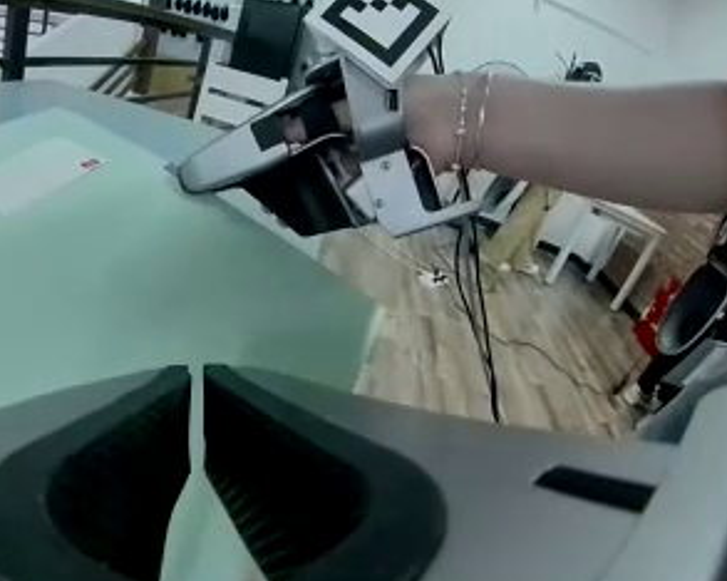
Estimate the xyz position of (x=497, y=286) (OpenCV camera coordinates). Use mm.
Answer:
(955, -5, 2922)

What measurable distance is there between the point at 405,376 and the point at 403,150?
1.486 metres

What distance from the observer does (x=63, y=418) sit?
67mm

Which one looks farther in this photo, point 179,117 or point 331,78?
point 179,117

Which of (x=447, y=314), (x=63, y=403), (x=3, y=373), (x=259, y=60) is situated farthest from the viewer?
(x=447, y=314)

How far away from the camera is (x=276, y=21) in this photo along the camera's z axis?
1.595 metres

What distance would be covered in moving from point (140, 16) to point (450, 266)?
243.4cm

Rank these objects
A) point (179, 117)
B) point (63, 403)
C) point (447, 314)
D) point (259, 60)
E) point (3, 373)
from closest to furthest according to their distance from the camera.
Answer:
1. point (63, 403)
2. point (3, 373)
3. point (179, 117)
4. point (259, 60)
5. point (447, 314)

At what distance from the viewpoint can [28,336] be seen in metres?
0.127

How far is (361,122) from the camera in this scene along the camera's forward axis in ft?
0.656

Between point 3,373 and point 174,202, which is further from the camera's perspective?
point 174,202

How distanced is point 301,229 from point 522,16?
4.162 meters

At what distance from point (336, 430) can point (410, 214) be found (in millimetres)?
165

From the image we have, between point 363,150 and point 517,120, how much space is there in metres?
0.098

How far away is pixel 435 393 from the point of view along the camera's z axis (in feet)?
5.384

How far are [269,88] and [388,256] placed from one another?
4.562 feet

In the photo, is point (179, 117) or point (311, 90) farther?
point (179, 117)

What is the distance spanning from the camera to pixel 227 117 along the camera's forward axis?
1.413 meters

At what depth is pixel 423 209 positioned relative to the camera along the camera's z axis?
230mm

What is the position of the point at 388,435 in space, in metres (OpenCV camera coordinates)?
(0.006, 0.031, 0.088)

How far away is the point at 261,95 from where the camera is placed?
136.4 centimetres

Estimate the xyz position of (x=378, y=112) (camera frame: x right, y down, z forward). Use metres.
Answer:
(0.013, -0.094, 0.199)

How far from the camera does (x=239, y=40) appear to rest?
1645mm
